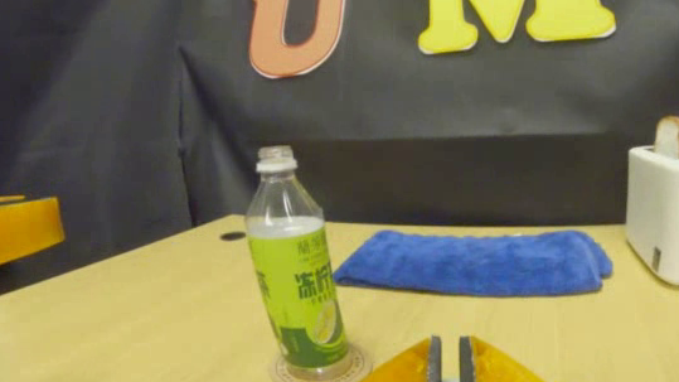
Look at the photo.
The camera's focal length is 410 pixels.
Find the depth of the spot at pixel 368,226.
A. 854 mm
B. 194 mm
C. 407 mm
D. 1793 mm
A
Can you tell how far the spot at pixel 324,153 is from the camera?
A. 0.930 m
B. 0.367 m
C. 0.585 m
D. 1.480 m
A
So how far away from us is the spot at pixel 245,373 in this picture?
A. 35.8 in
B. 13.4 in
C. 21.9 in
B
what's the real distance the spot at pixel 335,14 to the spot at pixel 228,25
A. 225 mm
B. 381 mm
B
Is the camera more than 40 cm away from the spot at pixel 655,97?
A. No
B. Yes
B
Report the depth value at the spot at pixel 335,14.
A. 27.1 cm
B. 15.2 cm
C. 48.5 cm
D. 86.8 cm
D
